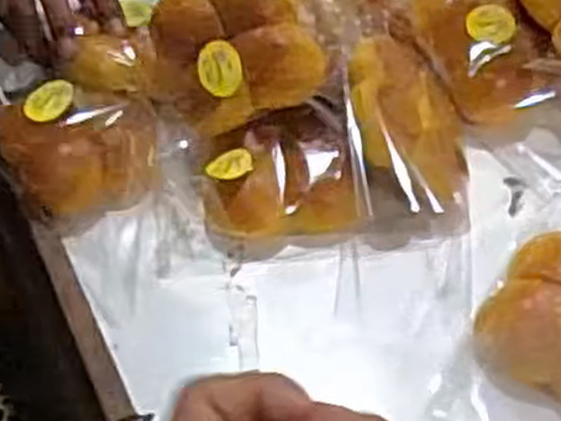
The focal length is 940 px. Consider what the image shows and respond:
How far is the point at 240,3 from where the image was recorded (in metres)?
0.65

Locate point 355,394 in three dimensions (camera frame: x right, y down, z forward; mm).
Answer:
(45, 111, 564)

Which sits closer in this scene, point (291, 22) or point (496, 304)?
point (496, 304)

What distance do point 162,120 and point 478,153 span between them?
23.0cm

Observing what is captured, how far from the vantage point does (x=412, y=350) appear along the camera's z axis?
22.86 inches

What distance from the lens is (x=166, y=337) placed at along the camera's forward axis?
589mm

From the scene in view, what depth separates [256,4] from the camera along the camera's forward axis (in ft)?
2.12

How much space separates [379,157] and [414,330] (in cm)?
11.3

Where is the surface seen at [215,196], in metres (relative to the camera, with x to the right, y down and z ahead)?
(-0.043, -0.009, 0.625)

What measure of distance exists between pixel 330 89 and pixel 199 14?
0.10 meters

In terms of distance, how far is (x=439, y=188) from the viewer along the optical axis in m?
0.62

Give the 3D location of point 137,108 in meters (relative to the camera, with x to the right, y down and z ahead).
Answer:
(-0.101, -0.073, 0.675)

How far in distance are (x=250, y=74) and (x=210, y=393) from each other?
406 mm

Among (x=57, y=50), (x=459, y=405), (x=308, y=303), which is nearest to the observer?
(x=459, y=405)

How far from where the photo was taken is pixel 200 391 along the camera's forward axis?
0.25m

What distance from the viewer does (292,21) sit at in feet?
2.12

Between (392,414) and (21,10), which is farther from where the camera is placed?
(21,10)

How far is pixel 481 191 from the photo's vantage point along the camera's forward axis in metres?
0.66

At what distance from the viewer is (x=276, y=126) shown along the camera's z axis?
2.120 ft

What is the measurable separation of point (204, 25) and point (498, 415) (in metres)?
0.33

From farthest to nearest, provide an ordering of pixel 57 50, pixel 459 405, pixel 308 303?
1. pixel 57 50
2. pixel 308 303
3. pixel 459 405

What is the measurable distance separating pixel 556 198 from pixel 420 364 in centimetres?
17.1

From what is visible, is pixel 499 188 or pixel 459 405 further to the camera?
pixel 499 188
